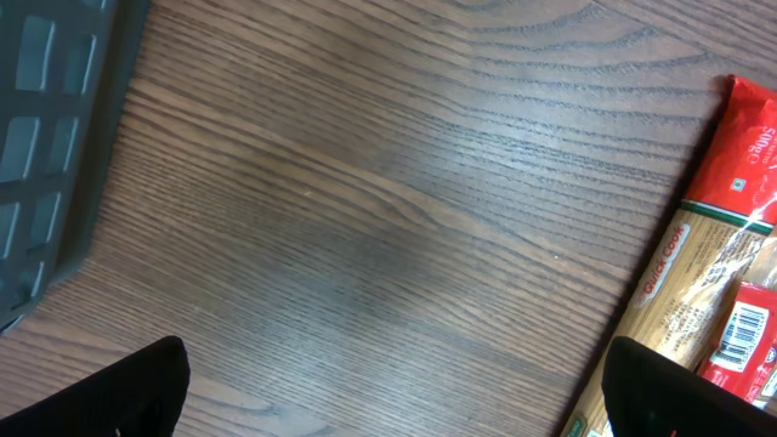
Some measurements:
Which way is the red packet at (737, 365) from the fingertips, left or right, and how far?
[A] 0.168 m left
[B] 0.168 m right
B
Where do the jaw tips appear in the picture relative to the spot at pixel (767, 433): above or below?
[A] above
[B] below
A
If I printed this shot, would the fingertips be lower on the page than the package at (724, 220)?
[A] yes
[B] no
A
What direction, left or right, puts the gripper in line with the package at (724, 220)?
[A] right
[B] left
A
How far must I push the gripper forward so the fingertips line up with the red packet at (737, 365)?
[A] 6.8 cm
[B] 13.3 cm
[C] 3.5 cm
A
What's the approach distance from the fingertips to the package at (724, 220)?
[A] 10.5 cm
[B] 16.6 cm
A
